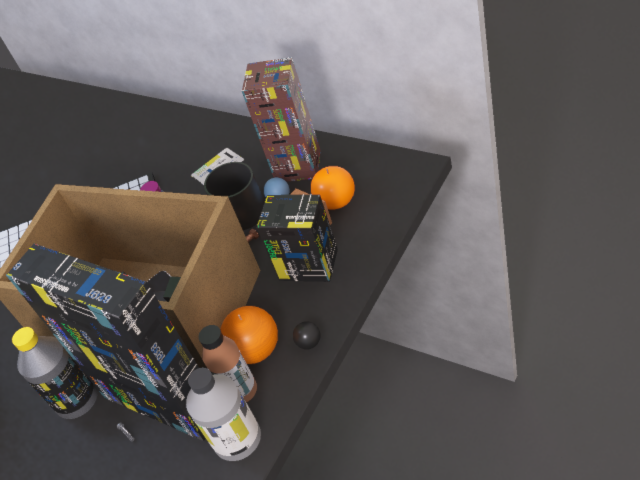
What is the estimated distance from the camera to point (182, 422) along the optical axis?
3.676 feet

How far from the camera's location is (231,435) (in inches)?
41.89

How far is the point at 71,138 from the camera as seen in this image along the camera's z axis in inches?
65.35

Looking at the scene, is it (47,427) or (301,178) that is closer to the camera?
(47,427)

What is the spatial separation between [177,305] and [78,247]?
34.0cm

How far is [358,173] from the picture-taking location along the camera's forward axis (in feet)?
4.64

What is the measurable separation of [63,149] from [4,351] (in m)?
0.47

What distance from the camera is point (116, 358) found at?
104.7cm

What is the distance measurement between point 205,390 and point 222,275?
22.7 centimetres

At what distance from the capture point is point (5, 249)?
1.46 m

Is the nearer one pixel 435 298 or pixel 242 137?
pixel 242 137

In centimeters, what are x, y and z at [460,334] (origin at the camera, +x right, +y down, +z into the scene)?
(35.1, 23.6, 209.2)

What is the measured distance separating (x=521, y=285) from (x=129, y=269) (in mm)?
1291

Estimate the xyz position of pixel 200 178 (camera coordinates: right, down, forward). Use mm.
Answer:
(-213, -110, 1494)

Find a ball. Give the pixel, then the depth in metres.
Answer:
(276, 187), 1.378 metres

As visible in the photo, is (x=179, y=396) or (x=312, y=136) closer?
(x=179, y=396)

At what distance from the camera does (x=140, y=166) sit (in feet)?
5.10

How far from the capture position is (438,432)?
209.5cm
